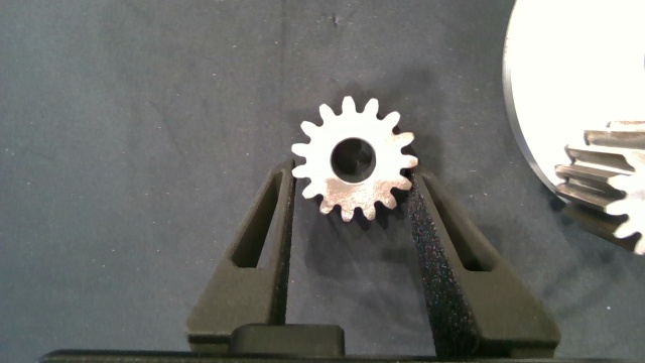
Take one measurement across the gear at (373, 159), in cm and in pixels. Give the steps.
True size: about 3.9 cm
Edges: (306, 159), (416, 159)
Size in pixels = 416 - 306 = 110 px
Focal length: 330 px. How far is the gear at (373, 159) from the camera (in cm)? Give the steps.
Depth = focal length * true size / size in pixels = 330 * 3.9 / 110 = 11.7 cm
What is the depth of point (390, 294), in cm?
14.4
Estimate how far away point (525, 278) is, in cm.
13.9
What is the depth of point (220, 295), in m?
0.07
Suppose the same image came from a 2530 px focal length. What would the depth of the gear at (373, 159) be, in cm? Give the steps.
Depth = focal length * true size / size in pixels = 2530 * 3.9 / 110 = 89.7 cm
